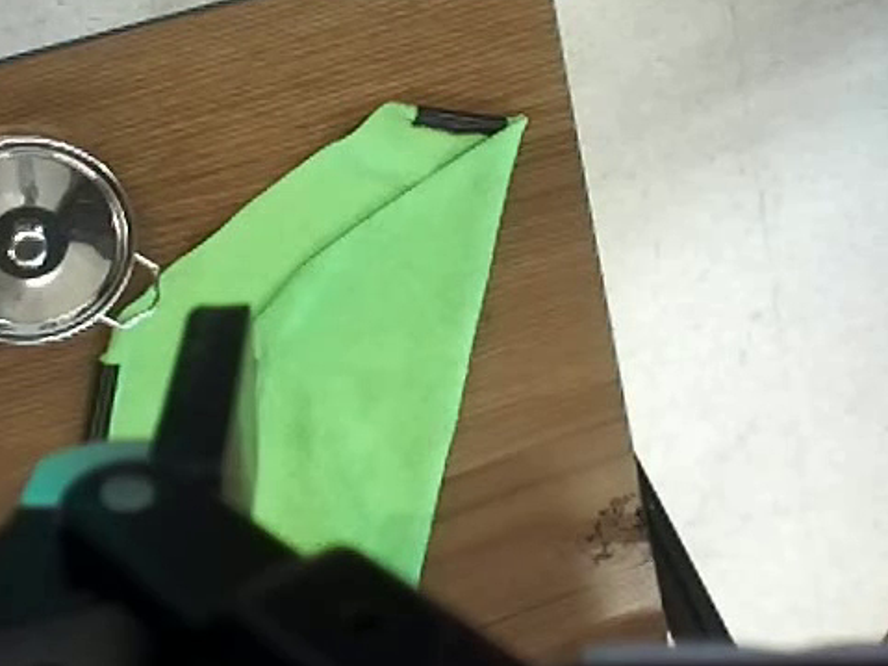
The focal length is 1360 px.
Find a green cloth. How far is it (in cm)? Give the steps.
Location: (353, 251)
Endpoints: (160, 278), (469, 350)
Size in the image = sqrt((469 - 160)^2 + (350 - 278)^2) = 317 px
Real size ≈ 16.3 cm
Depth = focal length * real size / size in the image = 1360 * 16.3 / 317 = 69.9 cm
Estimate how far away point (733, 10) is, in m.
1.43
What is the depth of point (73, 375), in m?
0.68
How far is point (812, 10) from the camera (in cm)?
145.4
